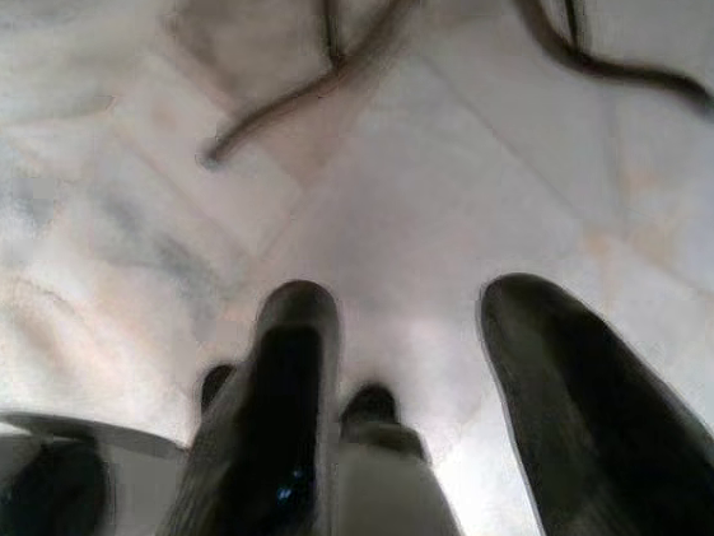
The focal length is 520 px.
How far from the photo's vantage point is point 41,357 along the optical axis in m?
0.656

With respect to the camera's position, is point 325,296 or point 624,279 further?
point 624,279

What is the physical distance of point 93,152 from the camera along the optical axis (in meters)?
0.701

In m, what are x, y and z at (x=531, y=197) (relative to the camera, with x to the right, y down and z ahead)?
(0.218, -0.087, 0.651)

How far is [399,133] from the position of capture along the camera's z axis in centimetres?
67.0

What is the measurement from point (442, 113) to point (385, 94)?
7.9 cm

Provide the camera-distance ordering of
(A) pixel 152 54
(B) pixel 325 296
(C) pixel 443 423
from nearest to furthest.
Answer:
(B) pixel 325 296 → (C) pixel 443 423 → (A) pixel 152 54

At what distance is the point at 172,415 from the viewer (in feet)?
2.086

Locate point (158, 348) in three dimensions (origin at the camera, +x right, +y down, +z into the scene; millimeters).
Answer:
(-253, 102, 648)

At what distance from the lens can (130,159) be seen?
0.691 metres

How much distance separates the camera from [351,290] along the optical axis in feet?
2.118

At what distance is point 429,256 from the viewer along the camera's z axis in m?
0.646

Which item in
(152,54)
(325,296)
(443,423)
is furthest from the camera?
(152,54)

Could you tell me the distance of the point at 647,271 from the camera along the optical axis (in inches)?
25.02

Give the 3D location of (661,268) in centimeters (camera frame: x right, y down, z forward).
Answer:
(37.0, 0.0, 63.6)

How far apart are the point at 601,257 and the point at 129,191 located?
612mm

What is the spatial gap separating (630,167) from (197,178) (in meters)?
0.552

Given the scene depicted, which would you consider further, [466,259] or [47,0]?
[47,0]

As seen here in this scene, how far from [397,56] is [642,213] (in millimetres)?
368

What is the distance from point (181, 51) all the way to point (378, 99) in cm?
29.7

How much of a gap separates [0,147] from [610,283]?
33.35 inches

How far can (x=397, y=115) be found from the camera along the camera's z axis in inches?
26.56
